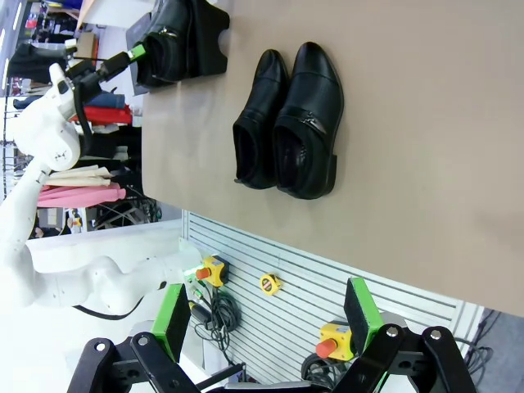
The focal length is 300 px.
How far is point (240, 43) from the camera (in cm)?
62.6
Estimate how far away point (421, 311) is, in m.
0.525
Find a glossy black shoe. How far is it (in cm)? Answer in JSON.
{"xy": [306, 126], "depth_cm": 43.4}
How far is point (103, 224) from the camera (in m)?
3.349
